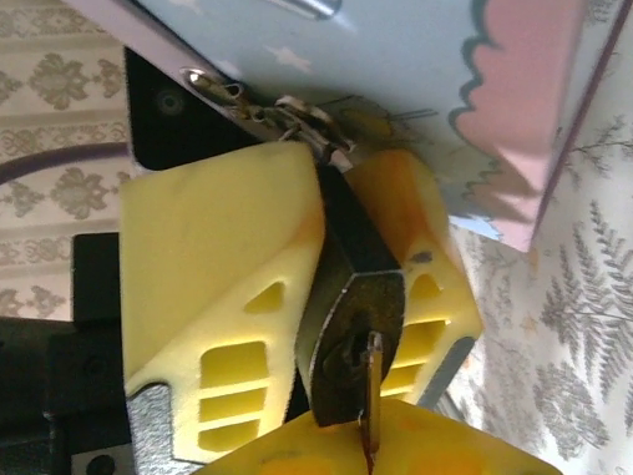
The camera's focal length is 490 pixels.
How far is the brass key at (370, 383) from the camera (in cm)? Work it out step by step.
True span ~ 1.9 cm
Endpoints: (367, 471), (373, 331)
Apparent span = sqrt((373 - 367)**2 + (471 - 331)**2) = 140 px
Distance = focal length * true span / apparent span = 490 * 1.9 / 140 = 6.7 cm
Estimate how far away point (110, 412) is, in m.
0.118
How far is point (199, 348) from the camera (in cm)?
6.6
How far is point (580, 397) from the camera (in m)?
0.246
